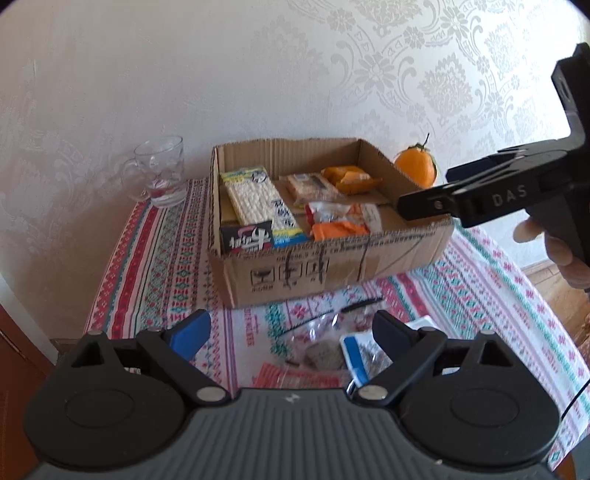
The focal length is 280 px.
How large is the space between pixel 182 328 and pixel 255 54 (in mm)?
412

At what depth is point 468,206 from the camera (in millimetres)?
113

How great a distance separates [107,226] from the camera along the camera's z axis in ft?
1.542

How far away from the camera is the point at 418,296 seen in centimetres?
27.3

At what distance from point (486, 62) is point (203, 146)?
63.9cm

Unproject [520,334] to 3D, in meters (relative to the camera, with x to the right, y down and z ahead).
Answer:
(0.262, 0.099, 0.222)

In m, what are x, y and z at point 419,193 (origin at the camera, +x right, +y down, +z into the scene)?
(0.084, -0.035, 0.165)

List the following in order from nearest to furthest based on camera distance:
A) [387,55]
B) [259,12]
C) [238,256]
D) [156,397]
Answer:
[156,397], [238,256], [259,12], [387,55]

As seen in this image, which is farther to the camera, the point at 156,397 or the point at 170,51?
the point at 170,51

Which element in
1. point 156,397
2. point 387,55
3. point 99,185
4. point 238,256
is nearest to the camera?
point 156,397

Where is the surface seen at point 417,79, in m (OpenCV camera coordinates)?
(0.241, -0.321, 0.415)

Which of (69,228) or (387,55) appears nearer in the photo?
(387,55)

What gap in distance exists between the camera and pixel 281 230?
0.312 m

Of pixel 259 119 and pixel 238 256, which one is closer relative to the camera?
pixel 238 256

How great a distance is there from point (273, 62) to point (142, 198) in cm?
30.2

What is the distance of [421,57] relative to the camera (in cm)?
38.5

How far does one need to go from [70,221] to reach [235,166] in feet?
1.260

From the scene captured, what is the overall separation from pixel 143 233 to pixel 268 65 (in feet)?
1.044

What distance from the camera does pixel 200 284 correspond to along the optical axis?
281 mm

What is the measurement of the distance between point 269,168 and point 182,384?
404 mm

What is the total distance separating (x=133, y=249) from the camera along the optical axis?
31.8cm

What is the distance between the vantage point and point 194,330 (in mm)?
120

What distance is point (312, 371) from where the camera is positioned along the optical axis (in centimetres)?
18.2
